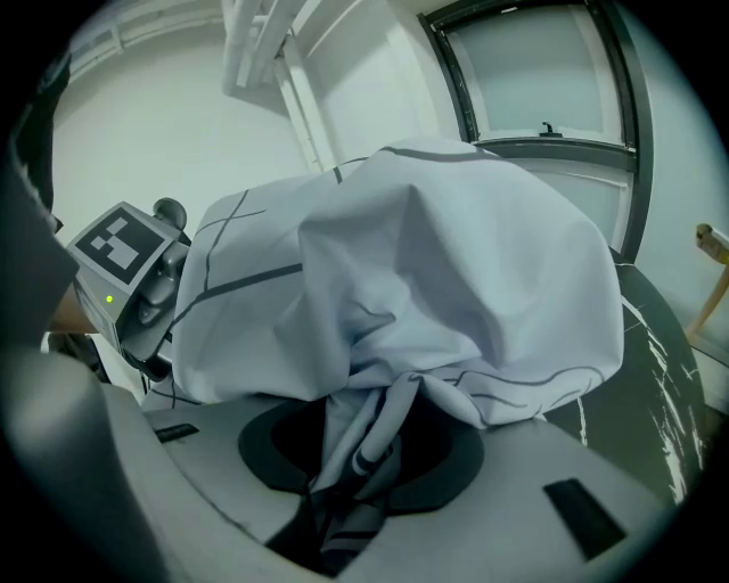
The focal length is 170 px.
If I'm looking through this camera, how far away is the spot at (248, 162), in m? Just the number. 0.915
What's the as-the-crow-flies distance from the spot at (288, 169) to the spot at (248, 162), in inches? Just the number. 12.0
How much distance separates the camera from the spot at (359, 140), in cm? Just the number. 83.7
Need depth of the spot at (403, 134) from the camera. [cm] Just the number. 65.6
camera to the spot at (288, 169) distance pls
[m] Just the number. 1.104
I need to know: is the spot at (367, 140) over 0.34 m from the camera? Yes.
